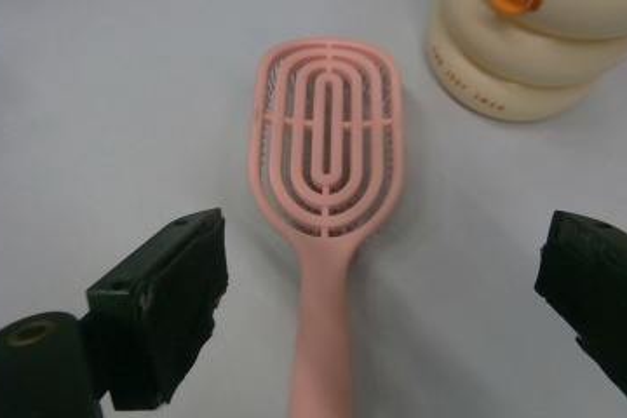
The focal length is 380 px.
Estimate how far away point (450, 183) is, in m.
0.210
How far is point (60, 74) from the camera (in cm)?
22.3
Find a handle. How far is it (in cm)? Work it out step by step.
Pixel: (321, 399)
Endpoints: (296, 337), (349, 337)
Apparent size = 349 − 296 = 53 px
True size ≈ 2.2 cm
Depth = focal length × true size ÷ apparent size = 380 × 2.2 ÷ 53 = 15.8 cm
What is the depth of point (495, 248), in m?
0.199
